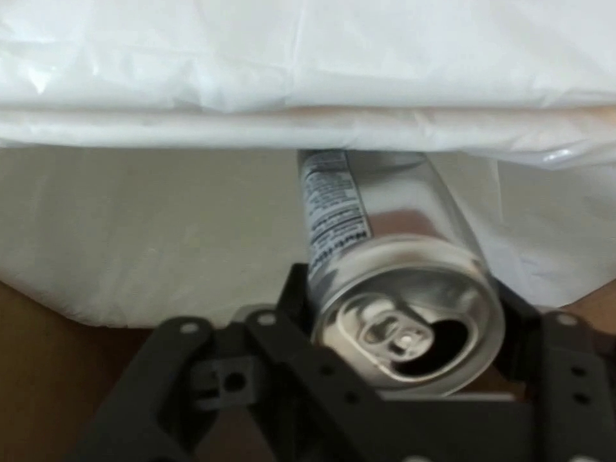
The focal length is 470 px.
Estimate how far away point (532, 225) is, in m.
0.278
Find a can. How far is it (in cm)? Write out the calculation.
Pixel: (399, 282)
Endpoints: (308, 277), (485, 265)
Apparent size = sqrt((485 - 308)^2 + (277 - 265)^2) = 177 px
Real size ≈ 5.1 cm
Distance = focal length * real size / apparent size = 470 * 5.1 / 177 = 13.5 cm
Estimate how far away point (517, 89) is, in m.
0.144
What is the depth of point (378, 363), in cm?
14.5
